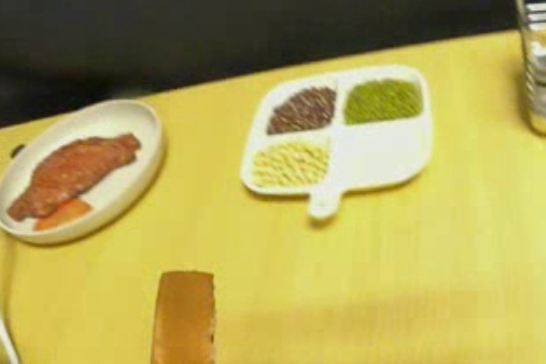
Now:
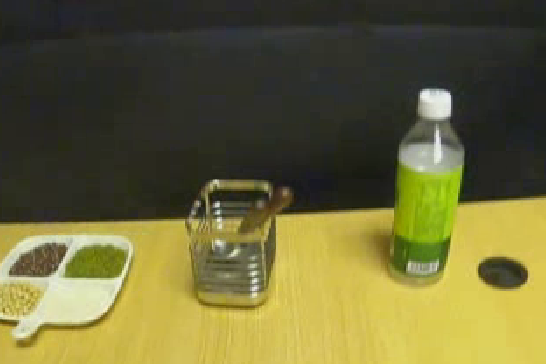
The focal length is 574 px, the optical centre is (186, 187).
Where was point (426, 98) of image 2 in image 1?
out of view
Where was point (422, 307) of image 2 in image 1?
out of view
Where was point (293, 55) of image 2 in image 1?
out of view
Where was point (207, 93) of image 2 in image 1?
out of view
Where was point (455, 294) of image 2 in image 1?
out of view
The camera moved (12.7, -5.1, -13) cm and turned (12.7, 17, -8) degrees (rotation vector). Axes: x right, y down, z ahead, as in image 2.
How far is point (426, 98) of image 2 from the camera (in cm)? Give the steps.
Same point in image 1: out of view, so can't triangulate
Estimated depth ≈ 46.1 cm
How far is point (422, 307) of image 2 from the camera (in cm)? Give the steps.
Same point in image 1: out of view, so can't triangulate
Estimated depth ≈ 50.4 cm
